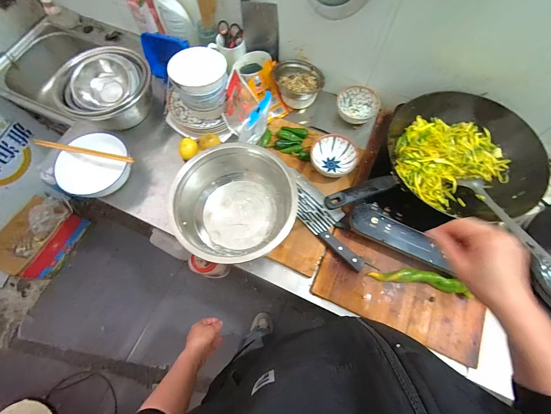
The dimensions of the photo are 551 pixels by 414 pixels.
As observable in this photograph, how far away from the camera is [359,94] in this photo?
75.5 cm

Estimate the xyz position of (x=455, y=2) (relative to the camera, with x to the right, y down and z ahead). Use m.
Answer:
(0.372, -0.424, 0.527)

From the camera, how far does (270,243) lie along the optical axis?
0.517 meters

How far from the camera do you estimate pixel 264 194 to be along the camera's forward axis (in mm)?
650

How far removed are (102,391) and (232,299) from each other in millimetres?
707

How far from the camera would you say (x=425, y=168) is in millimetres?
581

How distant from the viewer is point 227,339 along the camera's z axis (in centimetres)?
124.1

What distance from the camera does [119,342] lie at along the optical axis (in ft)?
4.168

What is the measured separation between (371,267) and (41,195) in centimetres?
159.8

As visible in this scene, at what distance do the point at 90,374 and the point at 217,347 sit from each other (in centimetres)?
60.5

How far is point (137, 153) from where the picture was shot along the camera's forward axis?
777mm

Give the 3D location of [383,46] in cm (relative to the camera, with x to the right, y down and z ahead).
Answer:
(27.7, -41.0, 65.0)

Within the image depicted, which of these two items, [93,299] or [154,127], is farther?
[93,299]

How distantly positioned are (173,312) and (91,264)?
1.825 ft

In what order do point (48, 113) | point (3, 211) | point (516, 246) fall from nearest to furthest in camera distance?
point (516, 246), point (48, 113), point (3, 211)

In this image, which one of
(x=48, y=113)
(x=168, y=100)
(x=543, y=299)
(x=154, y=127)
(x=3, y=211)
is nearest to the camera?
(x=543, y=299)

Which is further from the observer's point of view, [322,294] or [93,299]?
[93,299]

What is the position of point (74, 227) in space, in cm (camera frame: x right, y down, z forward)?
(-109.4, 11.2, 138.1)

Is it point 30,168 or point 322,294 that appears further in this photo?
point 30,168

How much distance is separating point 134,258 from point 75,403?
26.38 inches

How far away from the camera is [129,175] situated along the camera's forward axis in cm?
67.6

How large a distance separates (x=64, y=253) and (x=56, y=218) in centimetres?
23.9

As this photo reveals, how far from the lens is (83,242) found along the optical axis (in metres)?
1.423
